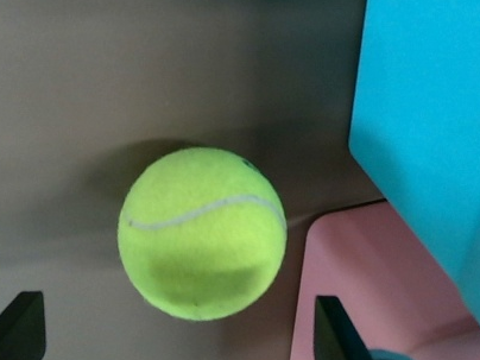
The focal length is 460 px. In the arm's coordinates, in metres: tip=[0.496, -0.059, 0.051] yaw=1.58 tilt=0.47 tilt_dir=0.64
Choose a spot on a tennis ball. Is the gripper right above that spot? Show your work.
Tennis ball: at (202, 232)
Spot straight below the gripper: (182, 304)
Gap right in the image: about 0.009 m
Gap up in the image: about 0.027 m
Image right, in the arm's axes = (cos(yaw), sin(yaw)) = (cos(1.58), sin(1.58)) = (-0.009, 1.000)
Image up, in the arm's axes = (-sin(yaw), cos(yaw)) = (-1.000, -0.009)
Move = gap right * image right + gap up * image up = 0.009 * (-0.009, 1.000) + 0.027 * (-1.000, -0.009) = (-0.027, 0.009) m
Goal = tip + move = (0.496, -0.059) + (-0.027, 0.009) = (0.469, -0.050) m
Length of the move = sqrt((-0.027)^2 + 0.009^2) = 0.028 m
Lined up (within 0.02 m)? 0.028 >= 0.02, so no
